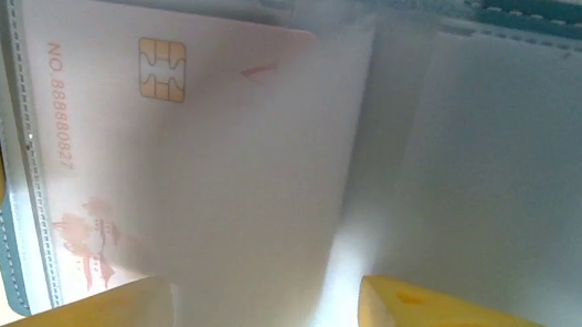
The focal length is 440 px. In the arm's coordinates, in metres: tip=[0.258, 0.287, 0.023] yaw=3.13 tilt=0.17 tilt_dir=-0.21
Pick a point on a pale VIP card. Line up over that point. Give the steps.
Pale VIP card: pixel (196, 134)
Where the gripper would land: (270, 281)
Error right in the picture ≈ -0.015 m
Error up in the picture ≈ 0.035 m
Picture right, in the arm's axes = (cos(yaw), sin(yaw)) = (cos(3.13), sin(3.13)) = (-1.000, 0.012)
Picture up, in the arm's axes = (-sin(yaw), cos(yaw)) = (-0.012, -1.000)
Move = error right × picture right + error up × picture up = -0.015 × (-1.000, 0.012) + 0.035 × (-0.012, -1.000) = (0.015, -0.035) m
New position = tip + move = (0.258, 0.287) + (0.015, -0.035) = (0.273, 0.252) m
Length of the move = √(0.015² + (-0.035)²) = 0.038 m
Lined up before moving (within 0.02 m)? 0.038 ≥ 0.02, so no
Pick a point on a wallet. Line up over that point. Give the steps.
Wallet: pixel (260, 130)
Where the gripper would land: (270, 281)
Error right in the picture ≈ -0.002 m
Error up in the picture ≈ 0.036 m
Picture right, in the arm's axes = (cos(yaw), sin(yaw)) = (cos(3.13), sin(3.13)) = (-1.000, 0.012)
Picture up, in the arm's axes = (-sin(yaw), cos(yaw)) = (-0.012, -1.000)
Move = error right × picture right + error up × picture up = -0.002 × (-1.000, 0.012) + 0.036 × (-0.012, -1.000) = (0.002, -0.036) m
New position = tip + move = (0.258, 0.287) + (0.002, -0.036) = (0.260, 0.251) m
Length of the move = √(0.002² + (-0.036)²) = 0.036 m
Lined up before moving (within 0.02 m)? 0.036 ≥ 0.02, so no
